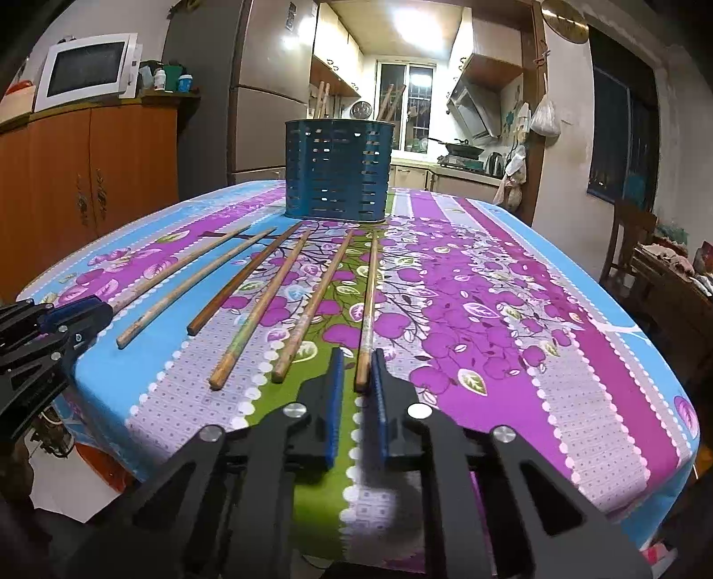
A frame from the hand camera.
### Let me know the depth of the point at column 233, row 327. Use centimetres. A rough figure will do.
15

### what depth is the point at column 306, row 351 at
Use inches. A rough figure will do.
6

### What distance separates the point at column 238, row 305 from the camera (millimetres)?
175

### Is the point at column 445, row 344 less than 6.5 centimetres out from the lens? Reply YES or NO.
NO

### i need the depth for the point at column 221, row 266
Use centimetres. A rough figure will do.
23

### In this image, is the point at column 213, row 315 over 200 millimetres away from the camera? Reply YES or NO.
NO

